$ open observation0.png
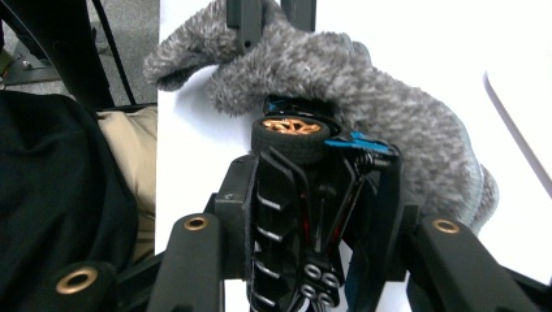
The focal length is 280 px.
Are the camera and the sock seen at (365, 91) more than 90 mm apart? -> yep
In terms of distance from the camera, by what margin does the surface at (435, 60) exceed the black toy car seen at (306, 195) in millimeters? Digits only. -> 178
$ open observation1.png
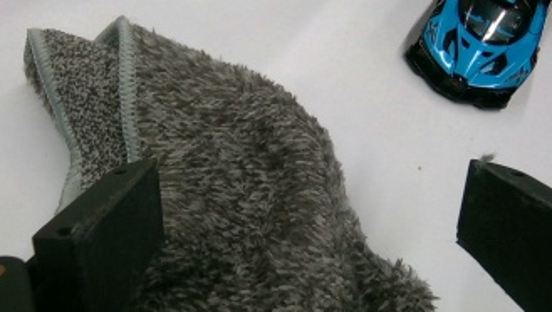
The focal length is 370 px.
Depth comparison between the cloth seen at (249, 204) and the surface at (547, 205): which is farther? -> cloth seen at (249, 204)
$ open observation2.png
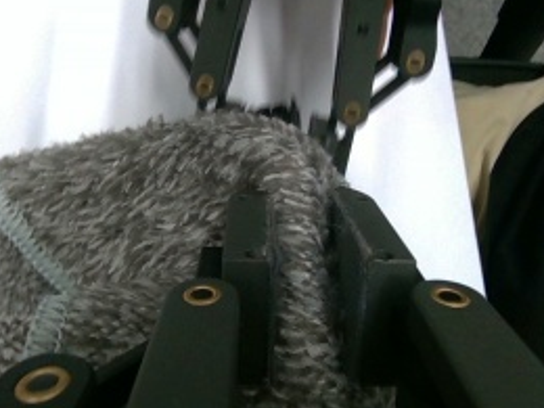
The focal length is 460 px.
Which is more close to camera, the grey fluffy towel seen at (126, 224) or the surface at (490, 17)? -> grey fluffy towel seen at (126, 224)
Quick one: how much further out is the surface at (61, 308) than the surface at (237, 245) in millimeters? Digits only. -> 22
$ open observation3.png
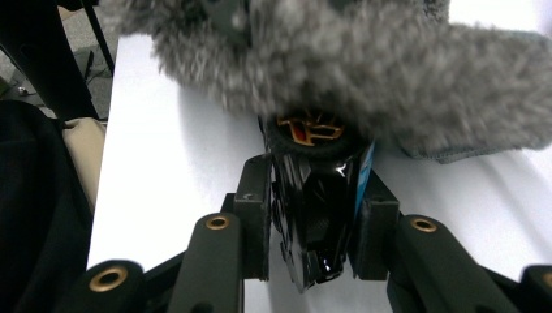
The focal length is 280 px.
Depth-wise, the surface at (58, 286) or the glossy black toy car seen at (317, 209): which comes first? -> glossy black toy car seen at (317, 209)
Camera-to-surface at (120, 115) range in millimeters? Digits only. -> 160
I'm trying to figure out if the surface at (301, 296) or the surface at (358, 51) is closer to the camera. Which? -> surface at (358, 51)
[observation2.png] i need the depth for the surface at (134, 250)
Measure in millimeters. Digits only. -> 113
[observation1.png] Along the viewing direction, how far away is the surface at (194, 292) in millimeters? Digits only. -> 119
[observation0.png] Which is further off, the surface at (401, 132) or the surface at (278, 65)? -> surface at (278, 65)
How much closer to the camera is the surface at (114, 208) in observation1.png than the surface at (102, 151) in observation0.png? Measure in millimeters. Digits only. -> 222
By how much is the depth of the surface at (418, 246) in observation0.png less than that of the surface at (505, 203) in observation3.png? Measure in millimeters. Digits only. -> 61
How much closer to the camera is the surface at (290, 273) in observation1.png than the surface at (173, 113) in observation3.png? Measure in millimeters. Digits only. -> 47
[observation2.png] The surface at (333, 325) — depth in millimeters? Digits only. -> 89
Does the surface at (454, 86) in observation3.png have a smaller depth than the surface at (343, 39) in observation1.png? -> yep
